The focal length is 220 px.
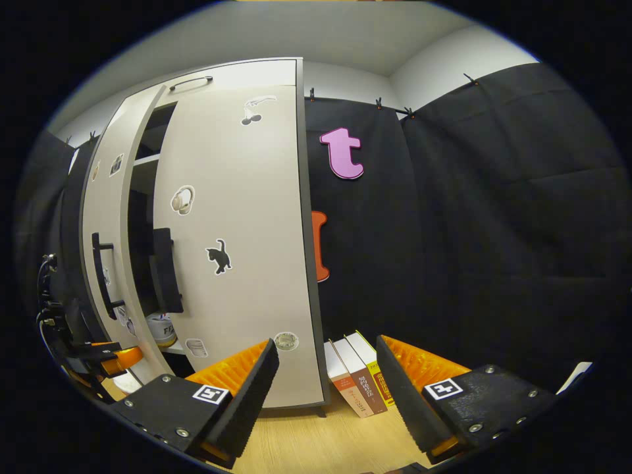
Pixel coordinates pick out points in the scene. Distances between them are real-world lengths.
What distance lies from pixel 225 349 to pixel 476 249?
0.933 metres

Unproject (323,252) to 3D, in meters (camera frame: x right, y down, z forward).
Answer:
(0.032, 0.074, 0.876)

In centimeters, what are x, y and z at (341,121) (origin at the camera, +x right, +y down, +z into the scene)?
(12.7, -68.9, 94.0)

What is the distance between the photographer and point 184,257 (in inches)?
11.76

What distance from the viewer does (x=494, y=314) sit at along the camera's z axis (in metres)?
0.564

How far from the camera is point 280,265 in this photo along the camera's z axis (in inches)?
13.25

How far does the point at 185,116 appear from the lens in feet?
0.987

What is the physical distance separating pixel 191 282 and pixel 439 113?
4.276 feet

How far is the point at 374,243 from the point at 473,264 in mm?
459

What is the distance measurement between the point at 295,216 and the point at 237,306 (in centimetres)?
19.9

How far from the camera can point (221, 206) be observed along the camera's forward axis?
0.317 metres

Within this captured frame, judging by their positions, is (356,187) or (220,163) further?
(356,187)

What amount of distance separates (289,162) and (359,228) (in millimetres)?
610

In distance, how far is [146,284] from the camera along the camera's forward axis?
1.629ft

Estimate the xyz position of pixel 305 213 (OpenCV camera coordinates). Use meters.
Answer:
(-0.018, -0.044, 0.347)

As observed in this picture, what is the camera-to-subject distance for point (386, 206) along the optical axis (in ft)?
3.019

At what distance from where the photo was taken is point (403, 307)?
89.0 cm

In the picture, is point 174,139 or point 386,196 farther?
point 386,196

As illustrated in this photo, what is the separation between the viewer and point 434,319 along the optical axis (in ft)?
2.683

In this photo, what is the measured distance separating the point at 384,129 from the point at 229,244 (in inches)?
42.61

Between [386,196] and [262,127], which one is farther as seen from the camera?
[386,196]
